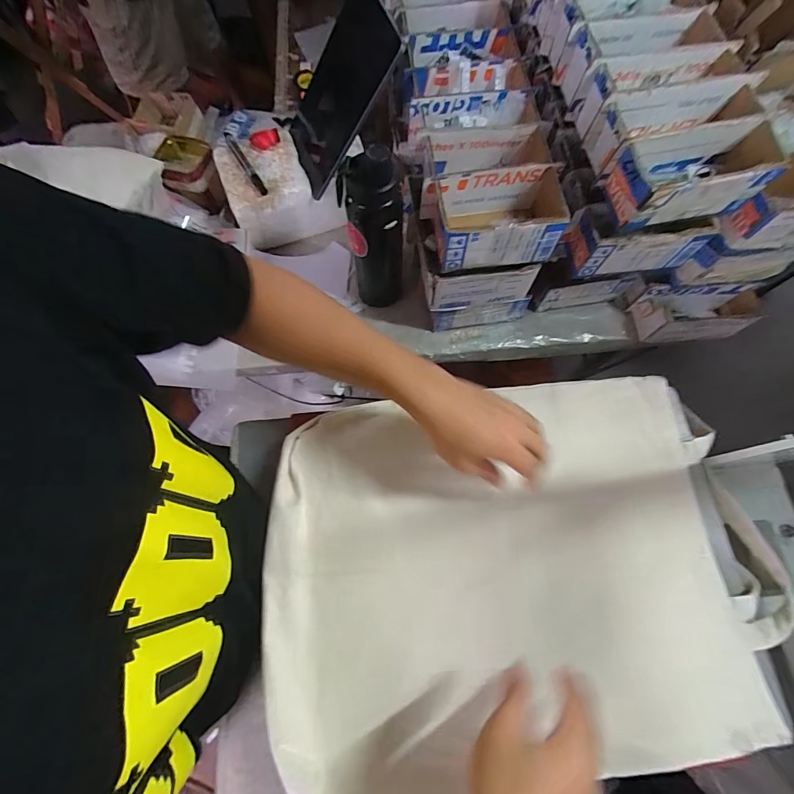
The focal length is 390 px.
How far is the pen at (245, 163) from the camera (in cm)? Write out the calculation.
Edges: (224, 131), (265, 196)
Real span across the line of sight ≈ 12.5 cm
Span in the image = sqrt((265 - 224)^2 + (196 - 131)^2) = 77 px
Distance from the camera = focal length * real span / span in the image = 390 * 12.5 / 77 = 63.3 cm
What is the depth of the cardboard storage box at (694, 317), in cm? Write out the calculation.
Edges: (625, 307), (760, 317)
Real span across the line of sight ≈ 22.2 cm
Span in the image = sqrt((760 - 625)^2 + (317 - 307)^2) = 135 px
Distance from the camera = focal length * real span / span in the image = 390 * 22.2 / 135 = 64.1 cm
